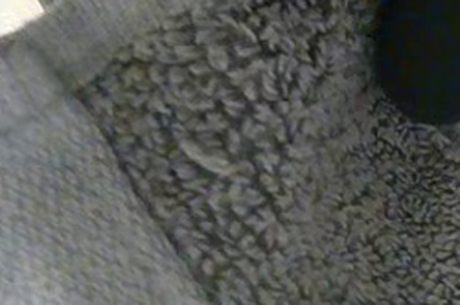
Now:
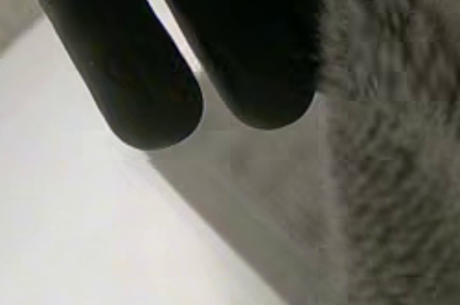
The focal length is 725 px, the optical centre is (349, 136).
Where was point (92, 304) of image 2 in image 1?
out of view
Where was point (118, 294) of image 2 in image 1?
out of view
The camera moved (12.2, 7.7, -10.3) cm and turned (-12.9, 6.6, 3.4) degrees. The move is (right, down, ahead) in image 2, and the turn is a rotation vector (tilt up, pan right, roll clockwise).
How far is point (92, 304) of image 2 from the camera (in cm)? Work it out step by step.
Same point in image 1: out of view, so can't triangulate
Depth by eye ≈ 34.6 cm
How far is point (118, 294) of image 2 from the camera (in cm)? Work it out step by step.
Same point in image 1: out of view, so can't triangulate
Depth by eye ≈ 33.9 cm
